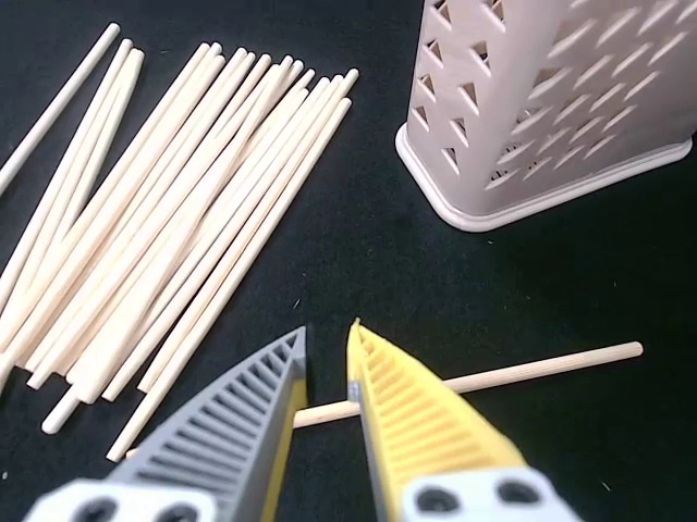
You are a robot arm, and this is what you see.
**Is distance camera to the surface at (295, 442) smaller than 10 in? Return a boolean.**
true

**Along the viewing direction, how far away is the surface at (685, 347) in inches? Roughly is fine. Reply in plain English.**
It's about 8 in away.

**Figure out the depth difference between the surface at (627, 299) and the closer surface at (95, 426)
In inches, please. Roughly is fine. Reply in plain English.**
The surface at (627, 299) is 1 in farther back.

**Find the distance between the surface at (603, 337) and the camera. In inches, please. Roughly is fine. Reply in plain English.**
8 in, roughly.

